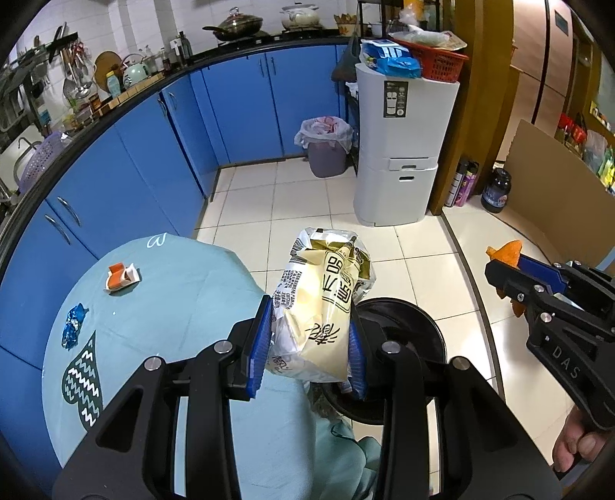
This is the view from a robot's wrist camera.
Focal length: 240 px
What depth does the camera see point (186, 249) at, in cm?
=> Roughly 32.7 cm.
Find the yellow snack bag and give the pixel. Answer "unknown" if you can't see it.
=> (323, 319)
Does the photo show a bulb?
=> No
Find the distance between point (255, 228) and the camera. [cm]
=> Around 116.7 cm.
